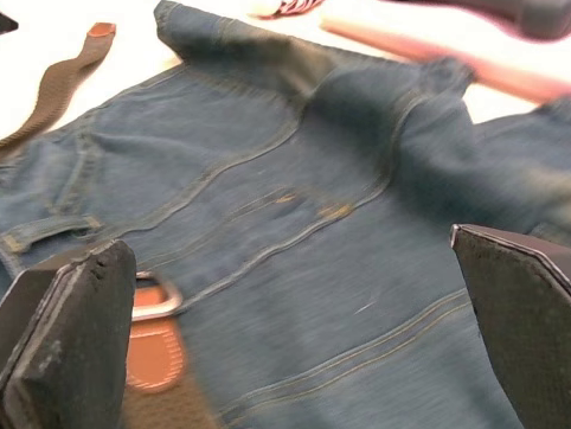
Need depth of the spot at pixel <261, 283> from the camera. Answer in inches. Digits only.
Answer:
9.2
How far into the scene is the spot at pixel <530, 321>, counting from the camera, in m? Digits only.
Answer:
0.077
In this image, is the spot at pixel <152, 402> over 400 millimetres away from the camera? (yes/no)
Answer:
no
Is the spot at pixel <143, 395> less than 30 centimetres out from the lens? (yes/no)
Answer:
yes
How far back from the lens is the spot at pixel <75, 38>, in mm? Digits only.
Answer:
512
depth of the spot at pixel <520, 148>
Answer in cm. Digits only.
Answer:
31.5
